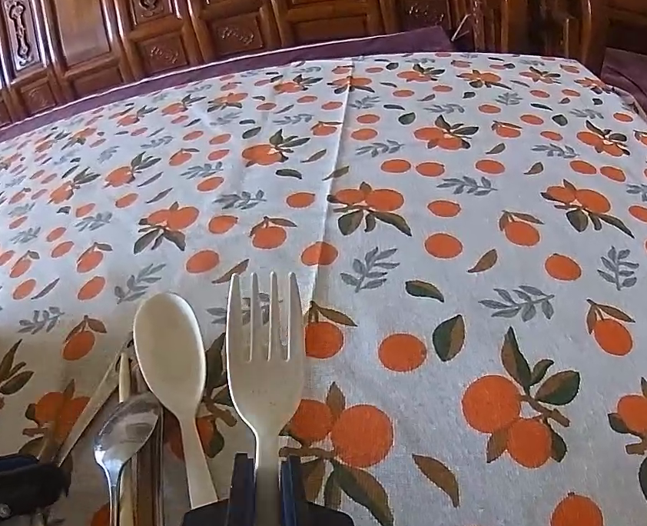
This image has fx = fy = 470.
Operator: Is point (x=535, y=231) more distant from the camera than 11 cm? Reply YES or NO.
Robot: YES
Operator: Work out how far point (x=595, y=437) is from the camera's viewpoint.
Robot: about 15.5 cm
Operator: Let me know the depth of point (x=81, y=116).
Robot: about 62.5 cm
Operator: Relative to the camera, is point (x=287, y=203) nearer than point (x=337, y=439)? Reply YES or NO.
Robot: NO
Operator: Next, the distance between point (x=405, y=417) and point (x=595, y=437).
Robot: about 8.0 cm
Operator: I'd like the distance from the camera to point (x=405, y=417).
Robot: about 17.6 cm
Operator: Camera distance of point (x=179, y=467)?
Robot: about 17.0 cm
